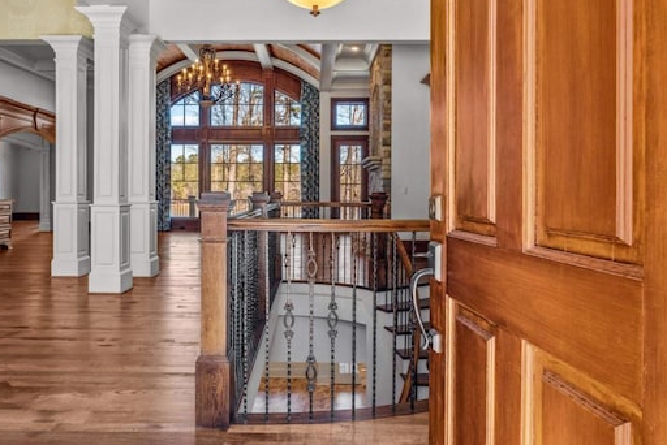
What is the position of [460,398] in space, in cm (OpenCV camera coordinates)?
(27, 38, 114)

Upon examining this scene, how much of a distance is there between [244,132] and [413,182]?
699 centimetres

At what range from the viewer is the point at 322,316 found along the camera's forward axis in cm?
638

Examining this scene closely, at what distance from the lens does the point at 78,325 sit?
3771 millimetres

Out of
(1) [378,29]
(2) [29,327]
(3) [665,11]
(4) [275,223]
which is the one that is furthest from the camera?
(1) [378,29]

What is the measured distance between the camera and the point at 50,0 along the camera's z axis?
573 centimetres

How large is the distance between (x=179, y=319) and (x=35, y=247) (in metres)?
6.03

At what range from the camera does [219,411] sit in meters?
2.23

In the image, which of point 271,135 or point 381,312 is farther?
point 271,135

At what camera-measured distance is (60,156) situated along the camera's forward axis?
19.2 feet

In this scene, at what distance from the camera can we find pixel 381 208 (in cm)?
666

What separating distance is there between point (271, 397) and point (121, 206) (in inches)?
236

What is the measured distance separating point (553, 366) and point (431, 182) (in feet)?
2.04

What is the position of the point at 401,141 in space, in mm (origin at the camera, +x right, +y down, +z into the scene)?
(963, -1160, 7228)

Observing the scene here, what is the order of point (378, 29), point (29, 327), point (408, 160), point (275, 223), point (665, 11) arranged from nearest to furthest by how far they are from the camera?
1. point (665, 11)
2. point (275, 223)
3. point (29, 327)
4. point (378, 29)
5. point (408, 160)

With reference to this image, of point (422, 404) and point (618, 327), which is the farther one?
point (422, 404)

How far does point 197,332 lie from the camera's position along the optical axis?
12.0 ft

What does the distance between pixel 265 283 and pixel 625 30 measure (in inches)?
157

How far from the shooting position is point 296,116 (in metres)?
13.0

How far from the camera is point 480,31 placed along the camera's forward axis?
1.02 m

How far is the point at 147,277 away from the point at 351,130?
750 cm

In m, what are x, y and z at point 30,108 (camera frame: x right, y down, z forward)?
(-5.74, -2.16, 9.15)

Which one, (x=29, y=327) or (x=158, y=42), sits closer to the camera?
(x=29, y=327)
